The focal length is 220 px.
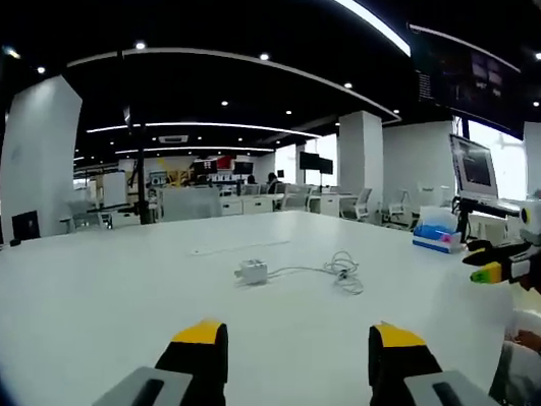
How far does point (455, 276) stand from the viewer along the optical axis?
0.293m

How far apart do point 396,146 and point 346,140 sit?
1.432 m

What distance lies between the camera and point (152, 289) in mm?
322

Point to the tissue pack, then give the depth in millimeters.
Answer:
[435, 239], 470 millimeters

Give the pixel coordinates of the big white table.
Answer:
[106,298]

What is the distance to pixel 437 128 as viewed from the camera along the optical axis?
3.532 m

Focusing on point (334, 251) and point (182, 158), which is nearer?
point (334, 251)

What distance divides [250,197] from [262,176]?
318.9cm

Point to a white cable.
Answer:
(337, 272)

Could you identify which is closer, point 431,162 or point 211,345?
point 211,345

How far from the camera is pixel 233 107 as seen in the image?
4.470 metres

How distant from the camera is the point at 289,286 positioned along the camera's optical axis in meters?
0.345

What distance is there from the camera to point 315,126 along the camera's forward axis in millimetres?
5350

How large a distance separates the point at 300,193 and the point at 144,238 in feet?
8.415

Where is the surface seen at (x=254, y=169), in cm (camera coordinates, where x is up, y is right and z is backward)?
(102.5, -50.2, -650.5)

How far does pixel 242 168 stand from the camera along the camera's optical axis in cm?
561.1

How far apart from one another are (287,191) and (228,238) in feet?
7.670

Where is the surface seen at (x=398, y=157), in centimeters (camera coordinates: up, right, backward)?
(120.6, 311.9, -455.0)

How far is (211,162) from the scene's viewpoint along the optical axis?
528.9 centimetres

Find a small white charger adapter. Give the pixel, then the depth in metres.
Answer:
(253,272), 0.352 metres

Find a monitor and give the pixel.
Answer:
[474, 172]

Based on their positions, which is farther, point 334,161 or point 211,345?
point 334,161
